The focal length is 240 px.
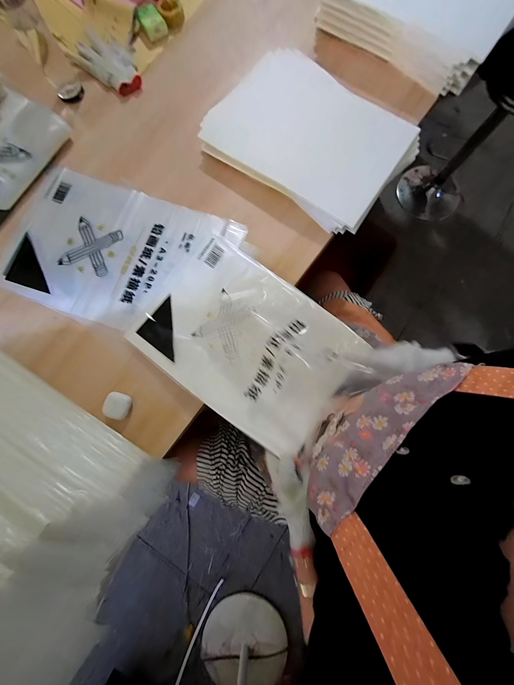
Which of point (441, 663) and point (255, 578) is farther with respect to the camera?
point (255, 578)

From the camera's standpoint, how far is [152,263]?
0.539m

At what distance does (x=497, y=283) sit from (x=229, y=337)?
1824mm

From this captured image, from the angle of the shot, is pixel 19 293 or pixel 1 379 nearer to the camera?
pixel 1 379

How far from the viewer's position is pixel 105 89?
0.621 metres

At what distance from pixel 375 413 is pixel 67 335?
0.603 metres

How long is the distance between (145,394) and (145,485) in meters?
0.185

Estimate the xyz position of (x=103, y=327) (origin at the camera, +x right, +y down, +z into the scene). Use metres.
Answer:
(-0.332, -0.032, 0.511)

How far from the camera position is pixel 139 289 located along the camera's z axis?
52.9 centimetres

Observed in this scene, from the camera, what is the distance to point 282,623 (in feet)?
3.846

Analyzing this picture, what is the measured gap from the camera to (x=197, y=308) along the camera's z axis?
1.682 feet

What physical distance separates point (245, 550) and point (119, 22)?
214.4 centimetres

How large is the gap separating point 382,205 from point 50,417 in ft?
6.161

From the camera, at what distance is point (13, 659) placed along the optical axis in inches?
5.11

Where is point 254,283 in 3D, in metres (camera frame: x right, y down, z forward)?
(-0.005, -0.119, 0.478)

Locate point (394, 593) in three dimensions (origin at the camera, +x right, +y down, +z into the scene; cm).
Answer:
(9.1, 16.6, 15.6)

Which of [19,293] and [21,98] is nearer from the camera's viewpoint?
[19,293]

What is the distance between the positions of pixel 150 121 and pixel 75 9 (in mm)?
401

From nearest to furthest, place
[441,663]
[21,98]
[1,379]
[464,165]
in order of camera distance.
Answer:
1. [441,663]
2. [1,379]
3. [21,98]
4. [464,165]

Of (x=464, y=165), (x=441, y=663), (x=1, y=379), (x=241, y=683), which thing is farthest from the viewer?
(x=464, y=165)

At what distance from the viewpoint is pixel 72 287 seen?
52.8cm

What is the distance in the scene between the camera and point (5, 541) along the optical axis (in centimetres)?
18.7

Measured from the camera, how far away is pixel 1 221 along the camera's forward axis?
1.786 ft
